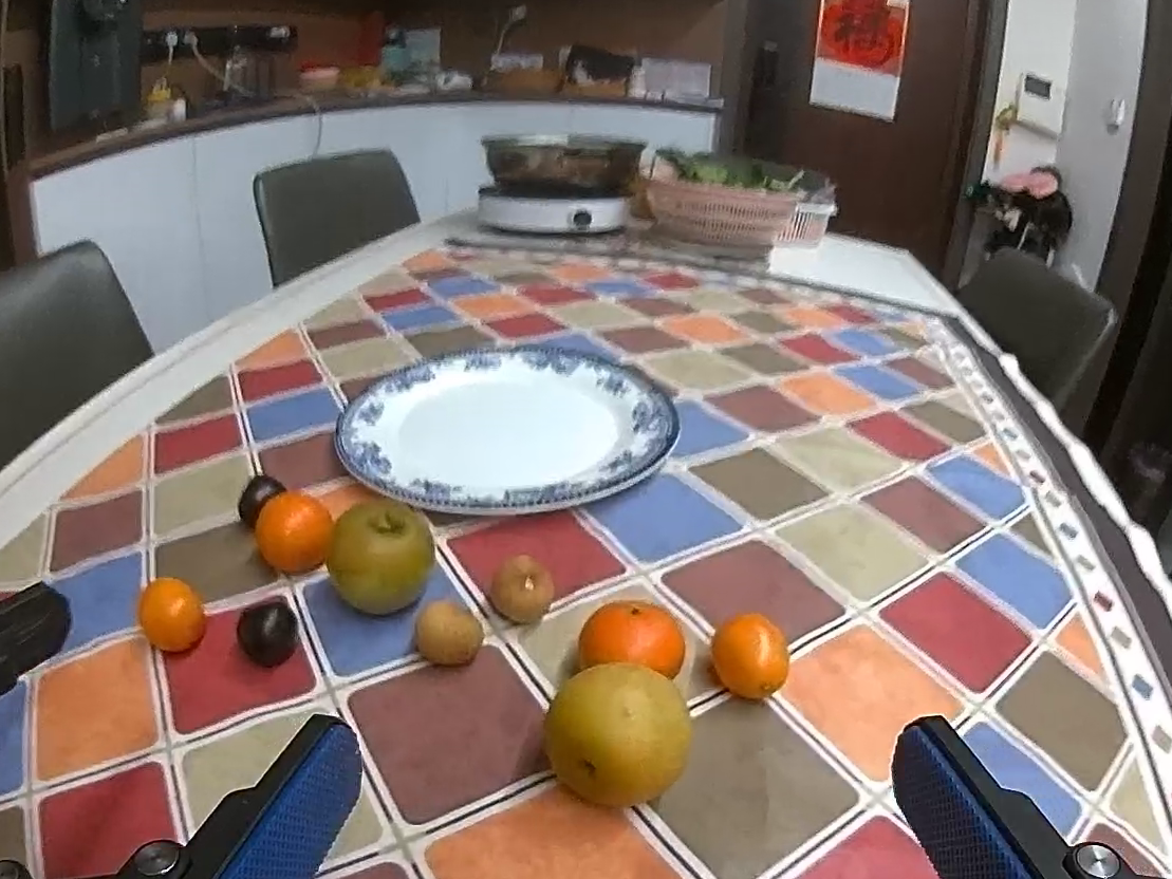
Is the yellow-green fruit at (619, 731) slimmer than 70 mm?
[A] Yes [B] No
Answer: A
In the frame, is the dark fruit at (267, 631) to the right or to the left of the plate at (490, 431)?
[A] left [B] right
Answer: A
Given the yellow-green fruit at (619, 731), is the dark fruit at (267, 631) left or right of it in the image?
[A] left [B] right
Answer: A
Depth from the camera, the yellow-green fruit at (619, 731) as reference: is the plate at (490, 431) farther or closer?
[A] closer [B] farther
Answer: B
